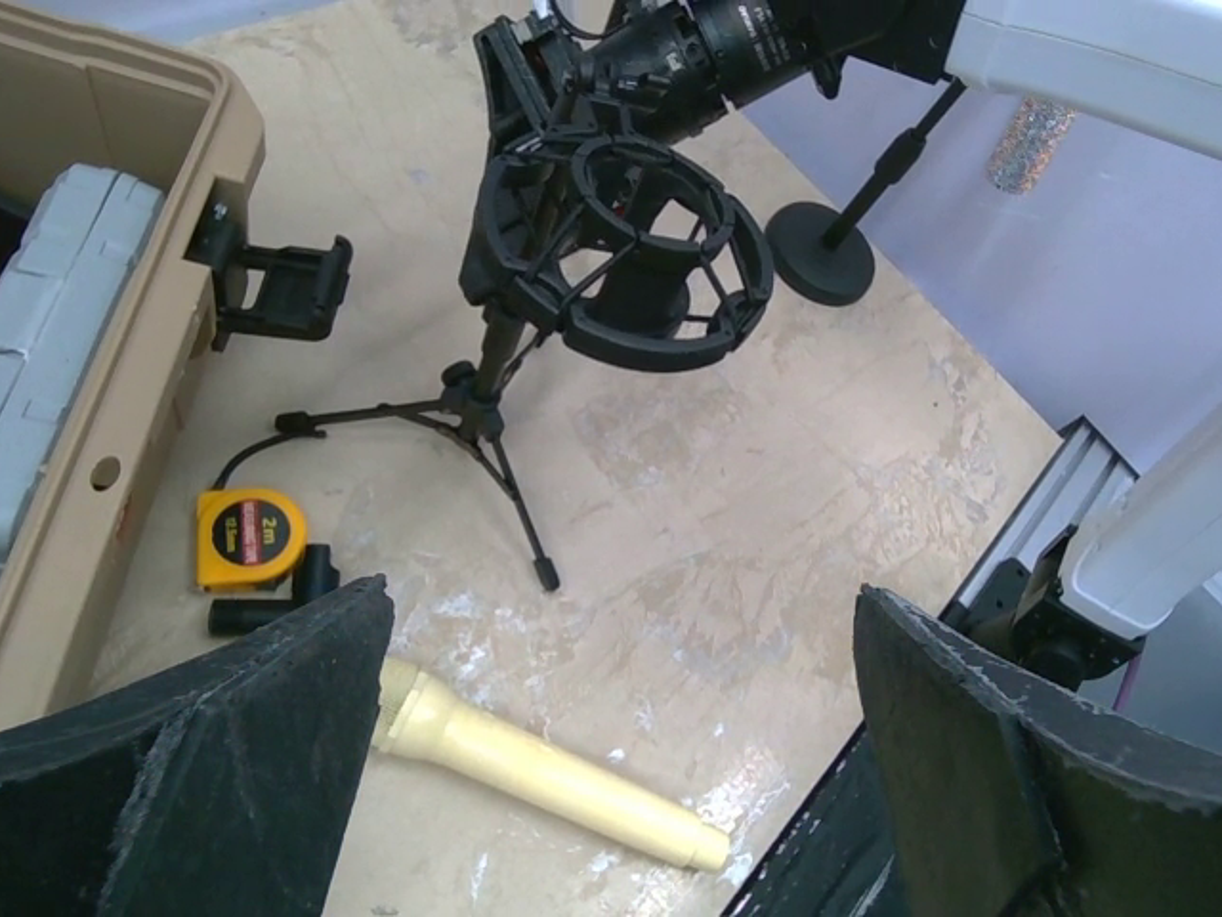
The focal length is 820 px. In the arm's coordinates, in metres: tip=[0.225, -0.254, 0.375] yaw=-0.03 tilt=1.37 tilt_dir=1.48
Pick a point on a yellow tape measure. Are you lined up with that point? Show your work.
Yellow tape measure: at (247, 520)
Where the gripper would land if lowered straight down: (429, 820)
Offset right in the picture: about -0.123 m
Offset up in the picture: about 0.146 m
Picture right, in the arm's axes = (cos(yaw), sin(yaw)) = (cos(-0.03), sin(-0.03)) = (1.000, -0.030)
Picture up, in the arm's axes = (-sin(yaw), cos(yaw)) = (0.030, 1.000)
Move = offset right * picture right + offset up * picture up = -0.123 * (1.000, -0.030) + 0.146 * (0.030, 1.000) = (-0.119, 0.150) m
Target = tip + move = (0.225, -0.254) + (-0.119, 0.150) = (0.106, -0.104) m
Distance to move = sqrt((-0.119)^2 + 0.150^2) = 0.191 m
Lined up (within 0.02 m)? 0.191 >= 0.02, so no
